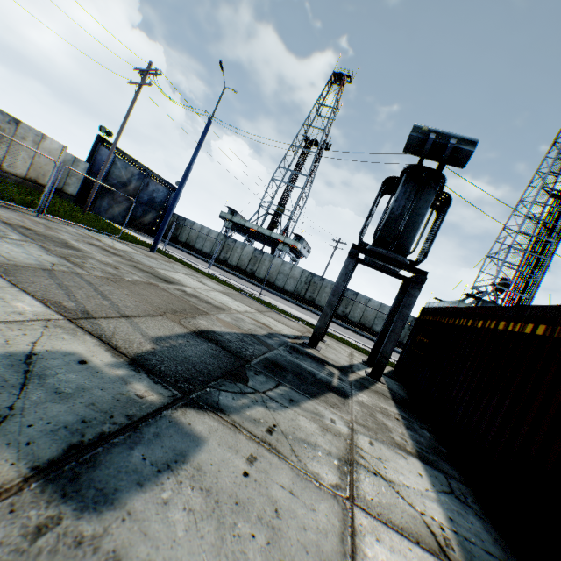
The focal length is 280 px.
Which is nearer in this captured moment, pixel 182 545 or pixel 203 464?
pixel 182 545

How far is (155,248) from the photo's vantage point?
49.8 ft

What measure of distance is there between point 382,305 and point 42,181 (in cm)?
2824

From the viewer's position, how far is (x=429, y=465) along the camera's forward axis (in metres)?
4.23

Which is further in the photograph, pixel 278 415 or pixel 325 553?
pixel 278 415

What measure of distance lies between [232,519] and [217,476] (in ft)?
1.20

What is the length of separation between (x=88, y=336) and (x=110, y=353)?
1.49 feet

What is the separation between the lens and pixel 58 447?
191 cm

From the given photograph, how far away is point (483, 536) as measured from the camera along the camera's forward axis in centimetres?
307

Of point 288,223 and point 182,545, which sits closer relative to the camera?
point 182,545

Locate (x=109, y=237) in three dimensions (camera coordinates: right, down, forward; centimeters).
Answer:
(-810, -201, 1327)

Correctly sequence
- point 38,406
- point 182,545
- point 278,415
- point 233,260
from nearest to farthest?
point 182,545
point 38,406
point 278,415
point 233,260

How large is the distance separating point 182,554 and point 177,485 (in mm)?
468

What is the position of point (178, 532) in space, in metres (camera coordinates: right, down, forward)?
(-0.62, 1.54, 1.71)

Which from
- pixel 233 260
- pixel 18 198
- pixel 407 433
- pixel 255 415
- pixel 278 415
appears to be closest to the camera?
pixel 255 415

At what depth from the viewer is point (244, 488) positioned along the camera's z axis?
7.45 ft

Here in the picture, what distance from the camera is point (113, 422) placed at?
2344 mm

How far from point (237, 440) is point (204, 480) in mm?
670

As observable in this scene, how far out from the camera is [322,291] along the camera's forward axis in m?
29.3

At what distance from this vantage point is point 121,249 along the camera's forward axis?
454 inches

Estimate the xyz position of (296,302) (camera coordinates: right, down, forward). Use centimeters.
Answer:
(156, 215, 2698)

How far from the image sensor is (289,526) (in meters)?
2.11

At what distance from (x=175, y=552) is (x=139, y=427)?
1.06 metres
